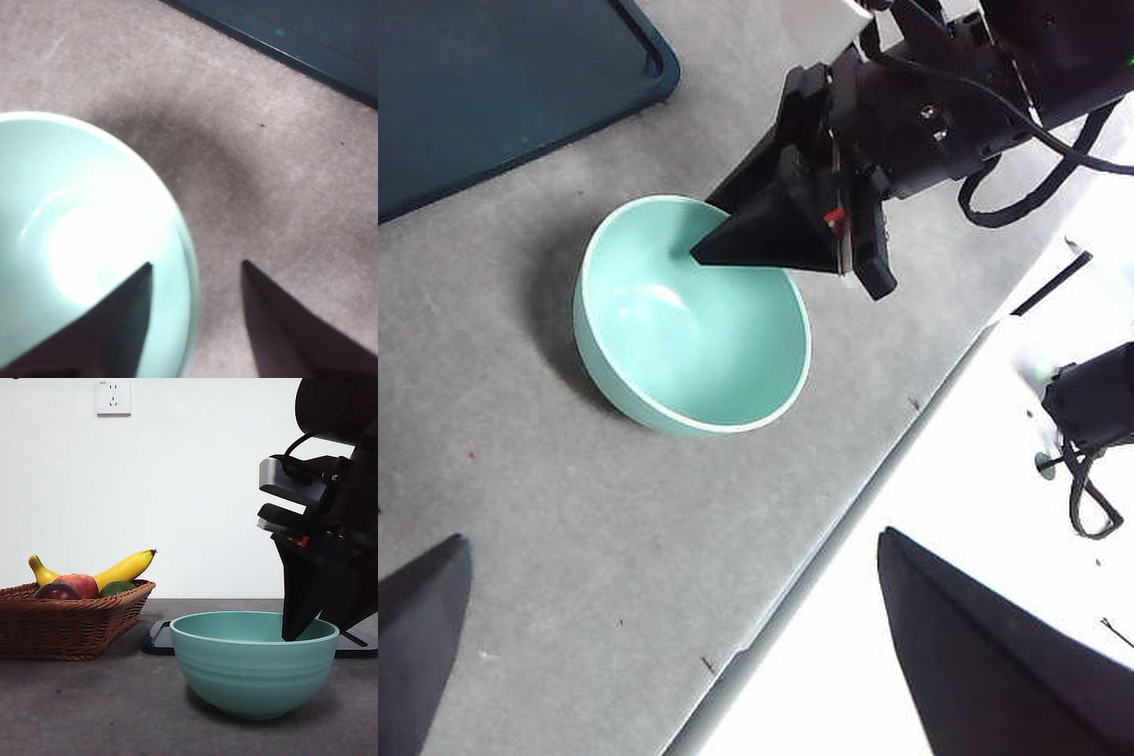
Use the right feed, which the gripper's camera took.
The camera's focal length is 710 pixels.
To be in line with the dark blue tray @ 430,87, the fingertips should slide 13cm left.
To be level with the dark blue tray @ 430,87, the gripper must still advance 29cm.
